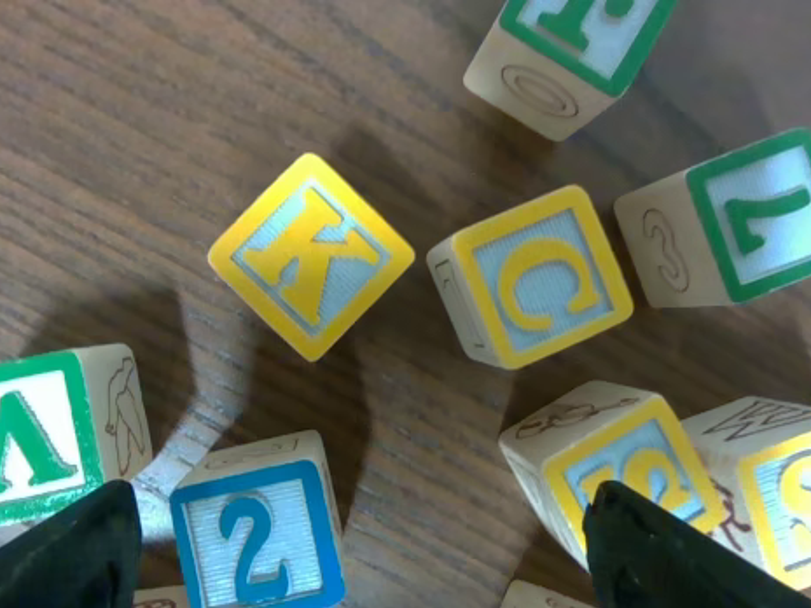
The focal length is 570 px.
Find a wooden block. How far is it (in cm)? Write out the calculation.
Pixel: (526, 276)
Endpoints: (501, 213), (559, 350)
Size in pixels = √((559 − 501)² + (350 − 213)²) = 149 px
True size ≈ 3.0 cm
Depth = focal length × true size / size in pixels = 570 × 3.0 / 149 = 11.5 cm
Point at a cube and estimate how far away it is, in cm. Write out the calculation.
Pixel: (256, 518)
Endpoints: (179, 549), (337, 517)
Size in pixels = √((337 − 179)² + (549 − 517)²) = 161 px
True size ≈ 3.1 cm
Depth = focal length × true size / size in pixels = 570 × 3.1 / 161 = 11.0 cm
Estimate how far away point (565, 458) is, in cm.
11.3
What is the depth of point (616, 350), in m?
0.144
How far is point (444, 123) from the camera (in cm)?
14.3
